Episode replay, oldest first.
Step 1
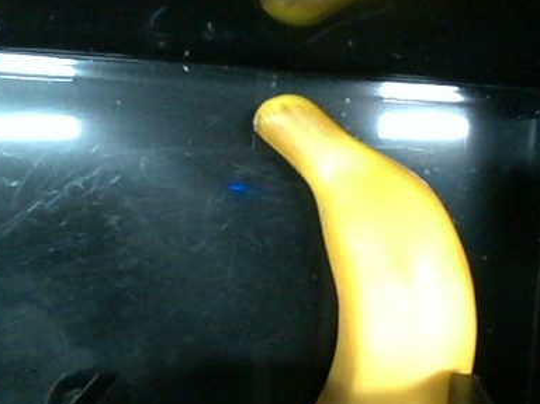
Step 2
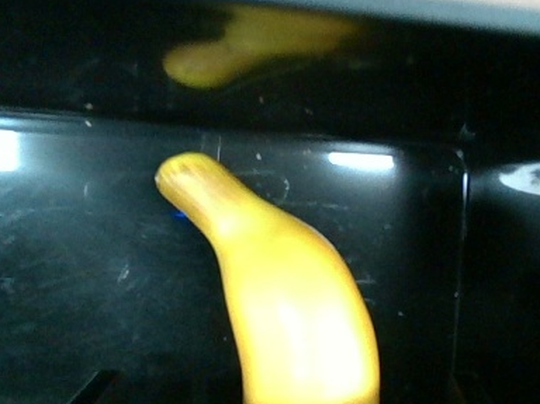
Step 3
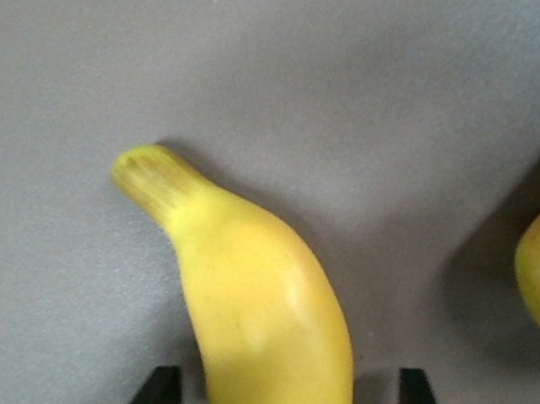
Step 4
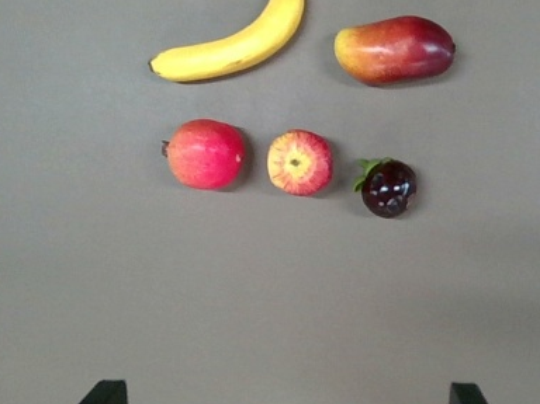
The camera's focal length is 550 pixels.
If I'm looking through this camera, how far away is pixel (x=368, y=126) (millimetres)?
598 millimetres.
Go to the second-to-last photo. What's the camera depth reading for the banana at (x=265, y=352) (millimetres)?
134 millimetres.
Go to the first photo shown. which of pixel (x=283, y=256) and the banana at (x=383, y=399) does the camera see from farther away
Pixel (x=283, y=256).
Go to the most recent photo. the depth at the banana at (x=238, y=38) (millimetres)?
582 millimetres.
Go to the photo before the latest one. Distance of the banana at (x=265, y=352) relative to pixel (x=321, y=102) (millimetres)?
72 millimetres.
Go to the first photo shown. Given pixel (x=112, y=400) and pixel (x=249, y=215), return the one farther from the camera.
Pixel (x=249, y=215).
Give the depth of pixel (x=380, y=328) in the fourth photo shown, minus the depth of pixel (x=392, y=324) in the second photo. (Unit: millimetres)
439 millimetres.
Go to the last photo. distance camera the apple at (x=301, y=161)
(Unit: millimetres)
551 millimetres.
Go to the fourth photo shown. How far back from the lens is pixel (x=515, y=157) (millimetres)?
570 millimetres.
